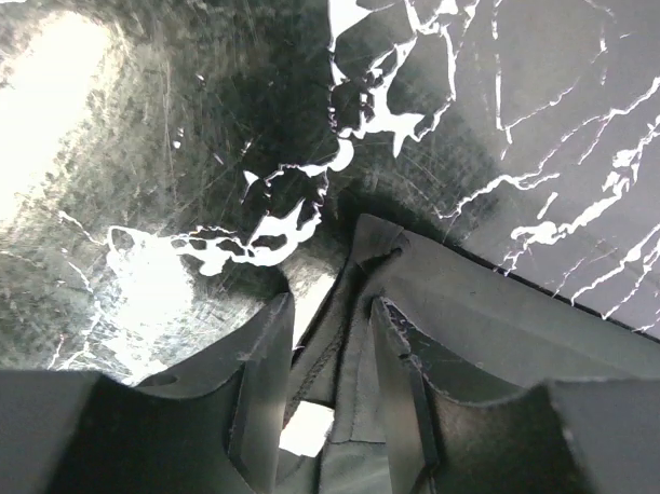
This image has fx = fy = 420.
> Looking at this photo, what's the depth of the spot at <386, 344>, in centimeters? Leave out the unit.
11.9
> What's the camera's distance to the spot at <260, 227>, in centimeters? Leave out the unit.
13.5
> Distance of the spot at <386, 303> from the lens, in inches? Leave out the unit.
5.2
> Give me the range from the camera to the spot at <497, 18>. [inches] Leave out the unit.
4.8
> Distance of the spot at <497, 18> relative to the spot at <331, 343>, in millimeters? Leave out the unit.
123
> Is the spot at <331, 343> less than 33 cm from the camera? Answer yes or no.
Yes
